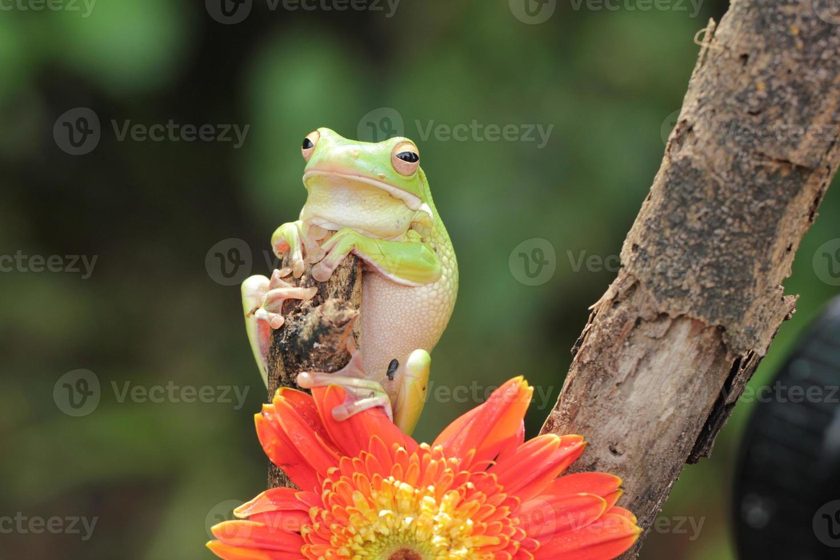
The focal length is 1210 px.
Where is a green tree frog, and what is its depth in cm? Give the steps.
Location: (391, 277)
Opposite edges: (353, 141), (403, 431)
Span in pixels = sqrt((403 - 353)^2 + (431 - 141)^2) = 294 px
True span ≈ 6.8 cm
Depth = focal length * true span / span in pixels = 1210 * 6.8 / 294 = 28.0 cm
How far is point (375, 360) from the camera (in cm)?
28.3
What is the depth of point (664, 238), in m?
0.246
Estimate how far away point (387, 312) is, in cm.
28.3
